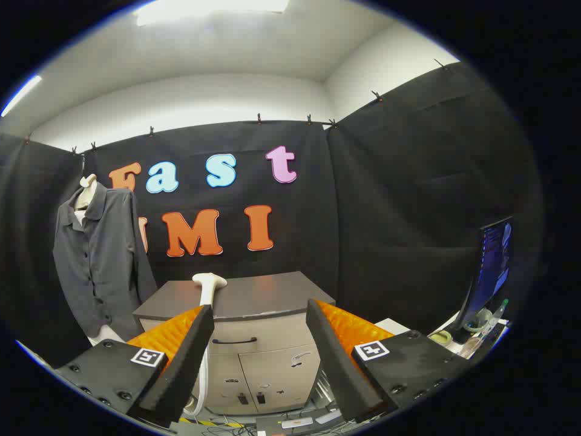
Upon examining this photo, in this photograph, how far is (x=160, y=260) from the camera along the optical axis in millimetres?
1111

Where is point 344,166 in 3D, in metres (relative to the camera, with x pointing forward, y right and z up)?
(1.328, 0.401, 0.423)

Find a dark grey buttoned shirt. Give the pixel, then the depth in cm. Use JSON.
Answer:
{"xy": [102, 260], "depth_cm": 41.2}

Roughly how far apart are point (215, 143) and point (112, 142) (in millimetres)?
948

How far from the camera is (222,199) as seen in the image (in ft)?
4.017

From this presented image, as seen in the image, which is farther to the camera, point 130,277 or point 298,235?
point 298,235

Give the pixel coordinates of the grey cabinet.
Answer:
(261, 369)

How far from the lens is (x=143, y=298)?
1.526 ft

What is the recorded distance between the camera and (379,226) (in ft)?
3.666

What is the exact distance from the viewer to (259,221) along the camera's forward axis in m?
1.305

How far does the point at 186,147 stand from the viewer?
3.786 ft

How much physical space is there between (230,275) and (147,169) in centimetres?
106.6

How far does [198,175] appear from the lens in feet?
3.883

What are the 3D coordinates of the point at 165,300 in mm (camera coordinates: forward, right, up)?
(481, -392, -310)

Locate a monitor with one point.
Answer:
(491, 266)

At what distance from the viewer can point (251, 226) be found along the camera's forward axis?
129.1 cm

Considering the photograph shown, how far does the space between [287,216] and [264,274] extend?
0.494 metres

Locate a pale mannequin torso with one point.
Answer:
(86, 192)

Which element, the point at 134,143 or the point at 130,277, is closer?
the point at 130,277

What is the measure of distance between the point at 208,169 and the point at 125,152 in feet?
2.415
